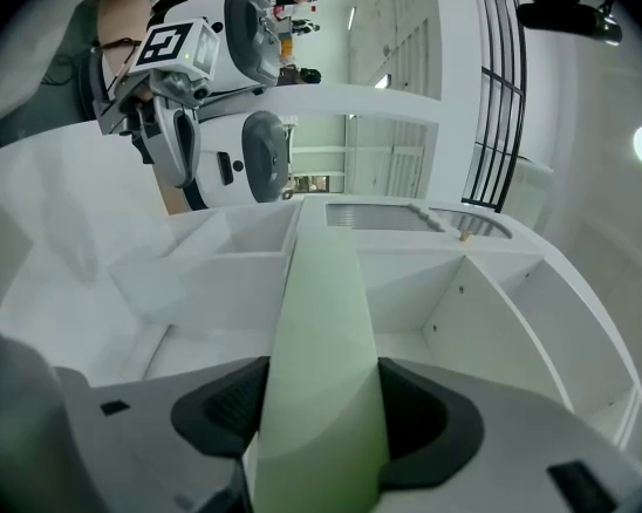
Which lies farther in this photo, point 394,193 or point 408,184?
point 394,193

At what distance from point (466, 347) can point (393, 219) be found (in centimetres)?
29.4

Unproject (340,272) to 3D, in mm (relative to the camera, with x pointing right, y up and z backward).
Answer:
(15, -12, -136)

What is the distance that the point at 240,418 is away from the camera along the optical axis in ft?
0.195

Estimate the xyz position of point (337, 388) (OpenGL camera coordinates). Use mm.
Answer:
(9, -70, -80)

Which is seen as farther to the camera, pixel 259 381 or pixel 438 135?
pixel 438 135

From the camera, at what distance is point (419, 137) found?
1612mm

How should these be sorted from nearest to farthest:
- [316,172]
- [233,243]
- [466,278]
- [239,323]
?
[466,278] → [239,323] → [233,243] → [316,172]

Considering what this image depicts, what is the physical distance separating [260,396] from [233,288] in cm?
27.7

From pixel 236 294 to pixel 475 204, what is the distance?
8.262 feet

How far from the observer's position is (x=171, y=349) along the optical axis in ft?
1.167

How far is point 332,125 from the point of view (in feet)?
13.854

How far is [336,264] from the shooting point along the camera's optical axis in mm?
142

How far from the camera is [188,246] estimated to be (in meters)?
0.348

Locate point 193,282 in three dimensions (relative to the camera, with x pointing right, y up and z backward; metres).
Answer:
(-0.260, -0.051, -0.314)

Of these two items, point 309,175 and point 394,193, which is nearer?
point 394,193

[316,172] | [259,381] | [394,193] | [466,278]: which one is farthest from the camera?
[316,172]

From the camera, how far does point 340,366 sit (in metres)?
0.091

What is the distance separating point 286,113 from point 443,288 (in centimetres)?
151.1

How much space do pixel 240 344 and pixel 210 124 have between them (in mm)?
952

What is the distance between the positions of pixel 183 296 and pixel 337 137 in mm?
5359

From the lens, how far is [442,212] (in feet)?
1.423

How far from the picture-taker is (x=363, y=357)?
94 mm
